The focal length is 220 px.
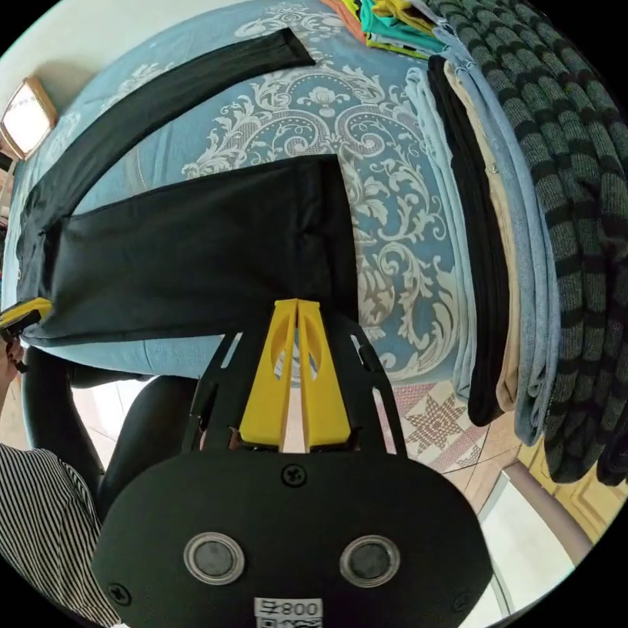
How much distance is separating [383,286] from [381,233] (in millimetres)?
57

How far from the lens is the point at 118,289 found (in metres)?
0.232

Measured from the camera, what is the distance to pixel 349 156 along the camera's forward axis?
215 mm

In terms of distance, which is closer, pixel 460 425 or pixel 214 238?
pixel 214 238

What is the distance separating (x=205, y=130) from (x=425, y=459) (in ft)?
4.695

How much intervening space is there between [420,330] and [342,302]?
0.090 m

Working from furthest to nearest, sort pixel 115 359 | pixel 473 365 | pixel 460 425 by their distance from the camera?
pixel 460 425 > pixel 115 359 > pixel 473 365

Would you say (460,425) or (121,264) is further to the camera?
(460,425)

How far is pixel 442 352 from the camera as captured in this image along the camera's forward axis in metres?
0.218

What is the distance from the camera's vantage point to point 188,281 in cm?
22.2

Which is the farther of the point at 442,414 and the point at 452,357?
the point at 442,414

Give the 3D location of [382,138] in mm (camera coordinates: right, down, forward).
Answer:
(90, -214, 209)

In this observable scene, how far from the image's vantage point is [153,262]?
0.225 m

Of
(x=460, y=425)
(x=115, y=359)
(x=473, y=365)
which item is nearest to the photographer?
(x=473, y=365)

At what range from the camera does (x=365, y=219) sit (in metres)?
0.216

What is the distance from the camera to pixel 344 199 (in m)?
0.216

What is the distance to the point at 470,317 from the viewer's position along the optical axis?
0.193 metres

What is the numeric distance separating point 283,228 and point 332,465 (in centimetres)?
21.6

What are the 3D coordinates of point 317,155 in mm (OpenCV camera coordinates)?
(7, -185, 215)

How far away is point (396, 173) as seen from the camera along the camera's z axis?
0.212m

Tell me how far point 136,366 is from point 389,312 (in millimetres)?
349

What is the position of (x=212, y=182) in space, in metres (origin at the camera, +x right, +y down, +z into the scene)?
(-0.125, -0.165, 0.221)

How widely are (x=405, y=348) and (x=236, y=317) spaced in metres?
0.183
